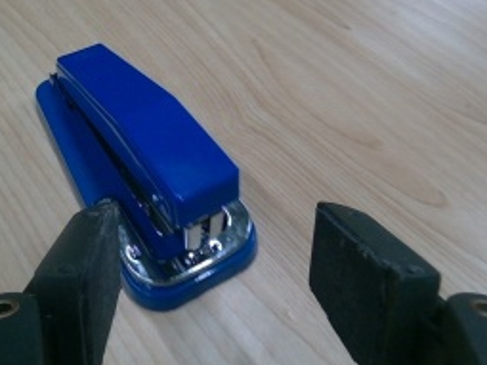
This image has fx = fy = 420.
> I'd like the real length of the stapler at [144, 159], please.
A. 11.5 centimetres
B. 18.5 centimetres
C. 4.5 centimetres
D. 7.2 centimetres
A.
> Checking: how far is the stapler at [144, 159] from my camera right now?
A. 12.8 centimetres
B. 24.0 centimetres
A.
